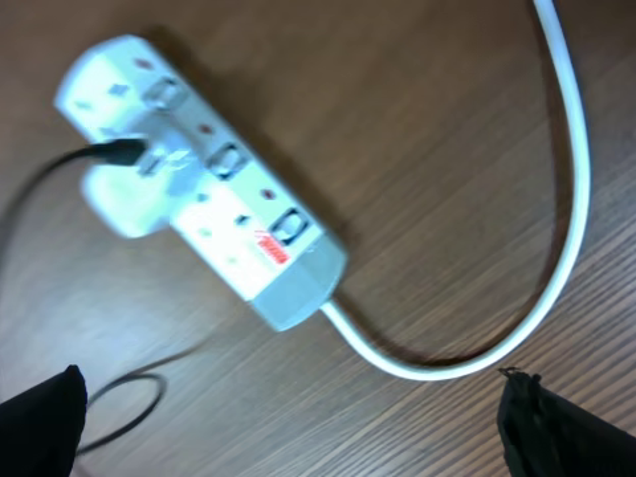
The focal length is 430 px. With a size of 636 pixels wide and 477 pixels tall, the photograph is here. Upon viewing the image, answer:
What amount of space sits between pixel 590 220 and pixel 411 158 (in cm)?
11.1

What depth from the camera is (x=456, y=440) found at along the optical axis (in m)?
0.30

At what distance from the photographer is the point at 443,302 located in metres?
0.28

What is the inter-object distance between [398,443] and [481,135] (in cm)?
21.3

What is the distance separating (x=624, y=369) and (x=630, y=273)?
6.2cm

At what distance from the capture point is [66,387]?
85 millimetres

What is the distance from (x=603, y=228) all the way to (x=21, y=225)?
1.275 ft

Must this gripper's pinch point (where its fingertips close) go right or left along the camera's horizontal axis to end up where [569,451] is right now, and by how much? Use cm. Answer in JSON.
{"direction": "right", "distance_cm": 4.8}

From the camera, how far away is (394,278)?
281 mm

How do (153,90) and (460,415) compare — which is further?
(460,415)

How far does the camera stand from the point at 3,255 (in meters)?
0.31

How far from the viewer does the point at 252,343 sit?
301mm

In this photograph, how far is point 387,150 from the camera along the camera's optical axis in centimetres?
26.6

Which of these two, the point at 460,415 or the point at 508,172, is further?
the point at 460,415

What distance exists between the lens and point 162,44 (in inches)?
10.51

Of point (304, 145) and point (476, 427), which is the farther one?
point (476, 427)

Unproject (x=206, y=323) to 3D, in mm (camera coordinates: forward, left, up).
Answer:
(302, 80, -61)

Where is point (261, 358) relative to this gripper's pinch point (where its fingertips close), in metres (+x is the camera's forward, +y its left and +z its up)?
(0.208, 0.034, -0.050)

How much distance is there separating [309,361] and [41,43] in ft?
0.92

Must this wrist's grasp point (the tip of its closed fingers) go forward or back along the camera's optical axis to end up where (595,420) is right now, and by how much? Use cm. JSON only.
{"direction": "back", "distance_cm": 2.1}

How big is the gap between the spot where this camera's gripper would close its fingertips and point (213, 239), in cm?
18.2

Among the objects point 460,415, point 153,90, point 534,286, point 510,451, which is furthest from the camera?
point 460,415

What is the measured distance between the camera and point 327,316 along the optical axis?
290 millimetres

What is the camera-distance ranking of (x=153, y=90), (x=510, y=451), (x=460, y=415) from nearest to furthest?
1. (x=510, y=451)
2. (x=153, y=90)
3. (x=460, y=415)

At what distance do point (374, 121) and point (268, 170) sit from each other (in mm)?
71

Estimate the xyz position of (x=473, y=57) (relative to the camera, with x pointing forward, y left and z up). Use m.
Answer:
(0.251, -0.089, 0.104)

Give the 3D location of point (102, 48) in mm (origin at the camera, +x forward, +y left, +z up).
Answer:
(248, 129, 114)
